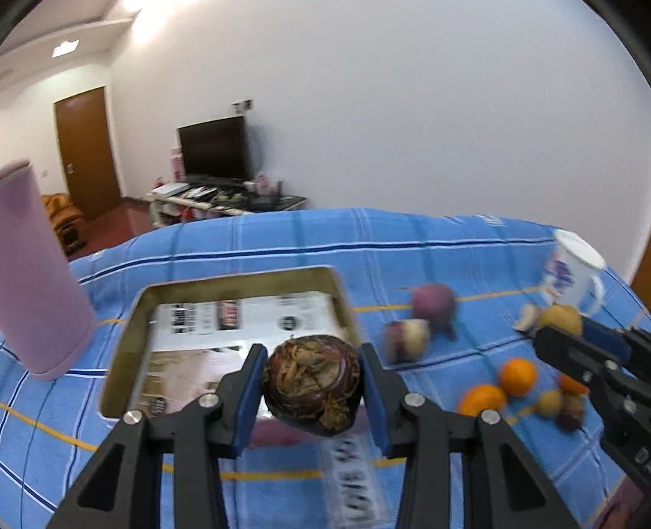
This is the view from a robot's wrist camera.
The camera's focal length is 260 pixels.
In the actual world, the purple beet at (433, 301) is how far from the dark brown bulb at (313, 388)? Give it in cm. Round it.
17cm
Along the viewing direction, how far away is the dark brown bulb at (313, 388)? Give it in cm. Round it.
9cm
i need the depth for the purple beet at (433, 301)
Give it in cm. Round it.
23cm
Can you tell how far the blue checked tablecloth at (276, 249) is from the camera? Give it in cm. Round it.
30cm
